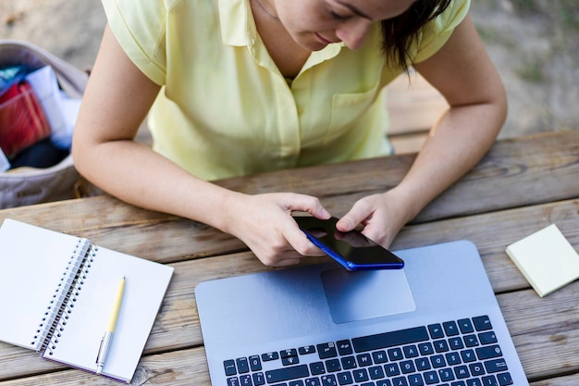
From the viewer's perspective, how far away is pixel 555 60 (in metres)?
2.28

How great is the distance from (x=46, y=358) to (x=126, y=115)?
398mm

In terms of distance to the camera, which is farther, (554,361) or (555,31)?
(555,31)

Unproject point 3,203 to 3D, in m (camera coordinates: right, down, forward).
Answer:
(-0.54, 0.02, 1.19)

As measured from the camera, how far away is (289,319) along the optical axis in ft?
3.16

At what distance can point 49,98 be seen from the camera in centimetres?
132

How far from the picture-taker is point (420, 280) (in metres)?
1.02

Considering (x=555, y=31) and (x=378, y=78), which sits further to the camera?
(x=555, y=31)

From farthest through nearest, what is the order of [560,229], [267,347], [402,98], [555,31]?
[555,31] → [402,98] → [560,229] → [267,347]

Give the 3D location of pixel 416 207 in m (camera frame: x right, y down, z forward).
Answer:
(0.22, 0.03, 1.08)

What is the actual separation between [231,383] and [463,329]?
1.19 feet

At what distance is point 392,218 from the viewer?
40.6 inches

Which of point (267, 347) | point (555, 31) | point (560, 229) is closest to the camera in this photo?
point (267, 347)

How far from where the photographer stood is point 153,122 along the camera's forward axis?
144 centimetres

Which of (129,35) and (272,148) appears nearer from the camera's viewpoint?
(129,35)

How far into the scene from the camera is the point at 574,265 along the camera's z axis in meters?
1.05

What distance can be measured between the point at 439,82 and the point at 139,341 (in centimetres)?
70

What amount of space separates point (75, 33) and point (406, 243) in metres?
1.50

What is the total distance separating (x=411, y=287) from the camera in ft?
3.32

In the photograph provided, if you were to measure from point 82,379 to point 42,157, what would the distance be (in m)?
0.57

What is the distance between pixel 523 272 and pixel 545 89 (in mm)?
1382

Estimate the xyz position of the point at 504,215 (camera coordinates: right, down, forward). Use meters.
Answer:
(0.38, 0.04, 1.11)

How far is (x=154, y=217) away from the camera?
3.48 ft
